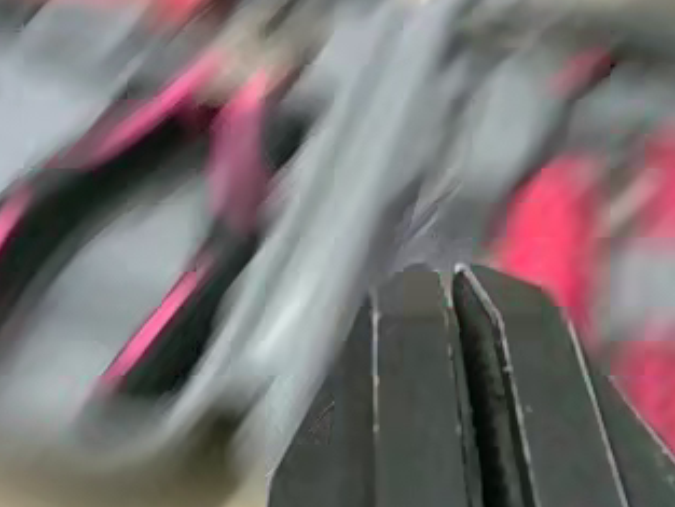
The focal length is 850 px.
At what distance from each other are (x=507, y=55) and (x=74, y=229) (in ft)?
0.482

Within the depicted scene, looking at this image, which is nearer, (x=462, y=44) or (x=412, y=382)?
(x=412, y=382)

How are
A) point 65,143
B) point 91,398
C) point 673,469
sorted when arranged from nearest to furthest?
point 673,469, point 91,398, point 65,143

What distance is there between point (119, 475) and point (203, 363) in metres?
0.028

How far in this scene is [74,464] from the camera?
0.160m

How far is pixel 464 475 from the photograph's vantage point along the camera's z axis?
5.9 cm

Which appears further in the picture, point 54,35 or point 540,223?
point 54,35

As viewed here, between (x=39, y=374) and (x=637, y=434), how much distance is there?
13.4 cm

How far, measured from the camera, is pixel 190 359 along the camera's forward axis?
0.178 meters

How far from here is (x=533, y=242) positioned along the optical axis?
200 mm

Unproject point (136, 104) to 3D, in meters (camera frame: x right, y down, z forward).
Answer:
(-0.055, -0.041, 0.241)

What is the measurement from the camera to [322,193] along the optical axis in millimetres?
220

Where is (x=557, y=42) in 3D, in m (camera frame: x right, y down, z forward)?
(0.071, -0.068, 0.273)

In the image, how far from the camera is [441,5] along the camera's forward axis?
11.08 inches

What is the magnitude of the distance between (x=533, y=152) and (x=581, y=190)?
18 mm

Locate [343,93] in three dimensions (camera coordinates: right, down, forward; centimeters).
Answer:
(0.2, -4.6, 25.0)

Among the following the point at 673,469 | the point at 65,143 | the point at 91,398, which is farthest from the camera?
the point at 65,143

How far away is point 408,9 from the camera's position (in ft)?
0.931

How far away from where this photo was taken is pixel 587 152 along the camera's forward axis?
0.230 metres

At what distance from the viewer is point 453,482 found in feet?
0.191

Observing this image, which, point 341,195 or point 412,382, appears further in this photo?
point 341,195

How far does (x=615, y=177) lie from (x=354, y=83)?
81mm

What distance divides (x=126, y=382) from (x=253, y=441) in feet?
0.092
